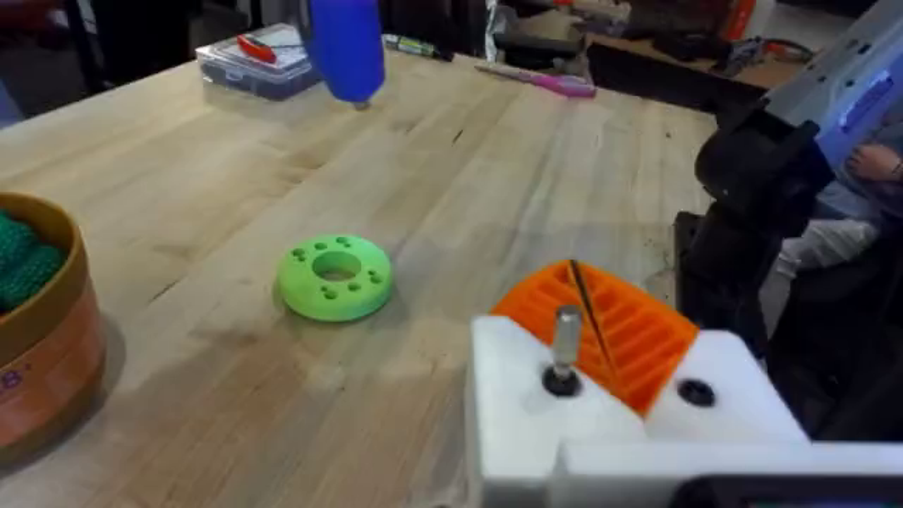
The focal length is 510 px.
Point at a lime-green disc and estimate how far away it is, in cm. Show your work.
Pixel: (333, 280)
Opposite edges: (278, 278), (391, 278)
Apparent span = 391 − 278 = 113 px
Physical span ≈ 8.4 cm
Distance = focal length × physical span ÷ apparent span = 510 × 8.4 ÷ 113 = 37.9 cm
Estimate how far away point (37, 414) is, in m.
0.260
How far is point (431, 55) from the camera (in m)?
0.910
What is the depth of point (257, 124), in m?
0.619
